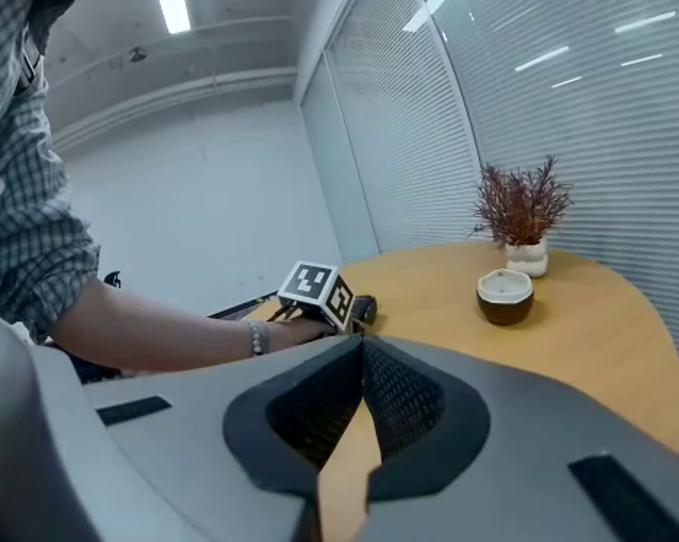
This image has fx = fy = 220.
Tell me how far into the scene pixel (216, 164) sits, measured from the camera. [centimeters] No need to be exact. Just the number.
229

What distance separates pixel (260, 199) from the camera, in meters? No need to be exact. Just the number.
2.51

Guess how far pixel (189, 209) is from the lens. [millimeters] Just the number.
2362

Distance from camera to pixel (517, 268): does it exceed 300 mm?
Yes.

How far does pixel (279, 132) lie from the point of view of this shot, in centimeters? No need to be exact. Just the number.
234

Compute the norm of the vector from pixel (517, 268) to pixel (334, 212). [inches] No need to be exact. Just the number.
87

